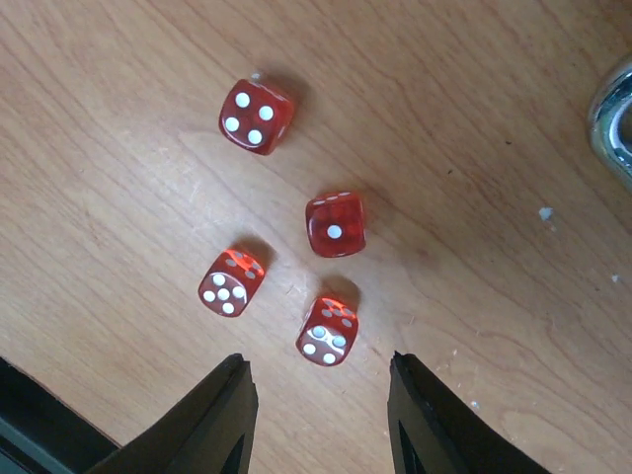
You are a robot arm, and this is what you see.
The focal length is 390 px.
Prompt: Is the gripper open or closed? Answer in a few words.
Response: It is open.

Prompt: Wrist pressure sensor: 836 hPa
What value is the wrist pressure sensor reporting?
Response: The wrist pressure sensor reads 836 hPa.

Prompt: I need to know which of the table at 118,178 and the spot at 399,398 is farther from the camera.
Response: Farther: the table at 118,178

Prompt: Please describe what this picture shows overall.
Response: Several red dice with white dots lie scattered on a light brown wood-grain surface, seen from above. Two black gripper fingers reach in from the bottom edge, and part of a shiny, rounded object shows at the right edge.

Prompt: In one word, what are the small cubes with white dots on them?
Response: Dice

